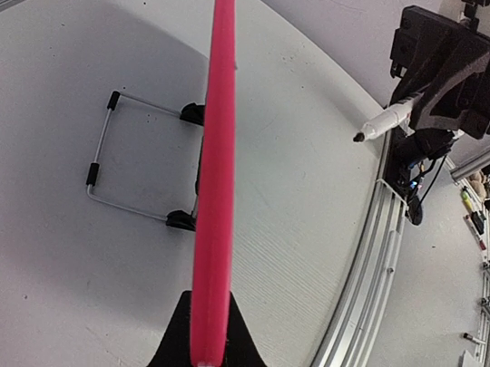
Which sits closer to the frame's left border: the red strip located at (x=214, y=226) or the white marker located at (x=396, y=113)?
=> the red strip
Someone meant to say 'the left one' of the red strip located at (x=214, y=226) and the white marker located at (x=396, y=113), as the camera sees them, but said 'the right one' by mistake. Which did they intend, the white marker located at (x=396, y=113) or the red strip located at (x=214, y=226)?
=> the red strip
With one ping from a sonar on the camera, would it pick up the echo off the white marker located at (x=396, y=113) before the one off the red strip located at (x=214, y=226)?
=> no
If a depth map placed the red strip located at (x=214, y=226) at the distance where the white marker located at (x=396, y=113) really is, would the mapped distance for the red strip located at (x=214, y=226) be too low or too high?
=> too high
